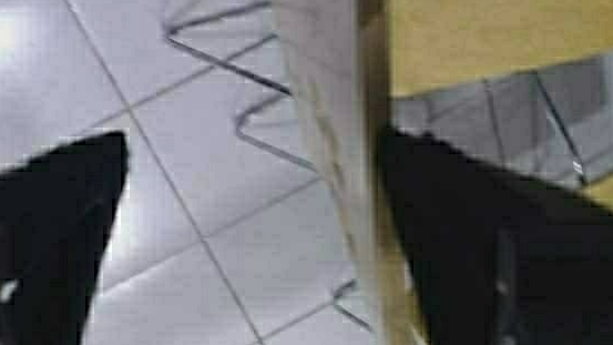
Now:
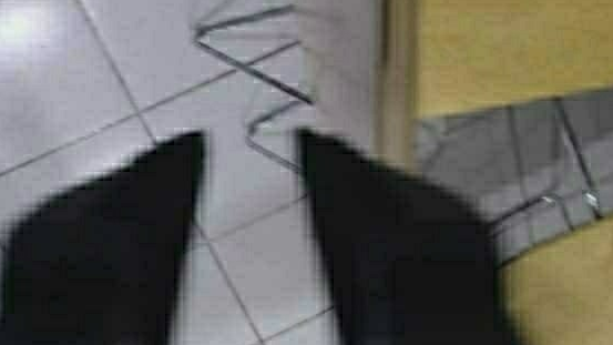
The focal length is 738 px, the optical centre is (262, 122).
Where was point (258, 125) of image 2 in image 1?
[249, 117]
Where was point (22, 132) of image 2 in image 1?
[11, 133]
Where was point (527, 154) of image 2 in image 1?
[509, 136]
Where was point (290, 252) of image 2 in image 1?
[283, 245]
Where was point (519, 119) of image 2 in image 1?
[500, 101]
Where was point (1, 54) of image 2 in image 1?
out of view
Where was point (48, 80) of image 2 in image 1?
[35, 79]
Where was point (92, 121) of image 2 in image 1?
[81, 119]
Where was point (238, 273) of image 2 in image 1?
[232, 269]
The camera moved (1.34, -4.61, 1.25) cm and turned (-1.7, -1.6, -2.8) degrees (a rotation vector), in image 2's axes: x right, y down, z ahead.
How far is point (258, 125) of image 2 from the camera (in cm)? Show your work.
Match in image 1: (249, 117)
Lens distortion: small
Corrected for the turn = (249, 117) rotated by (1.7, 1.6, 2.8) degrees = (270, 95)
Disparity in y = 95 - 125 = -30 px
Pixels from centre = 95 - 122 = -27 px
Depth = (focal length * move down - pixels from centre * move ahead) / disparity = (738 * (-4.61) - (-27) * 1.25) / (-30) = (-3402.18 - (-33.75)) / (-30) = -3368.43 / (-30) = 112.3 cm
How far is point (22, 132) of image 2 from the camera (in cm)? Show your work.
Match in image 1: (11, 133)
Lens distortion: small
Corrected for the turn = (11, 133) rotated by (1.7, 1.6, 2.8) degrees = (34, 99)
Disparity in y = 99 - 132 = -33 px
Pixels from centre = 99 - 122 = -23 px
Depth = (focal length * move down - pixels from centre * move ahead) / disparity = (738 * (-4.61) - (-23) * 1.25) / (-33) = (-3402.18 - (-28.75)) / (-33) = -3373.43 / (-33) = 102.2 cm
